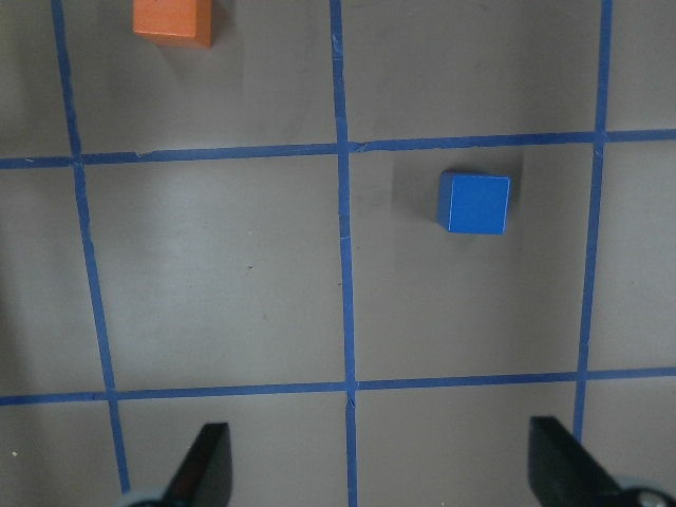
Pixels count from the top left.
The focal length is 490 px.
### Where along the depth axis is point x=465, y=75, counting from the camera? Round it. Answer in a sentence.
I'd estimate 17in.

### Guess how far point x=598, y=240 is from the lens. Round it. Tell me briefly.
Around 19in.

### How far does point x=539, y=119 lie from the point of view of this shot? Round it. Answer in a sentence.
The depth is 18in.

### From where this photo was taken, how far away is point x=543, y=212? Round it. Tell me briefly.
18in.

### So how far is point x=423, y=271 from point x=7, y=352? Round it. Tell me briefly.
Looks like 17in.

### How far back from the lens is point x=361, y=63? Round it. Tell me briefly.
Looks like 17in.

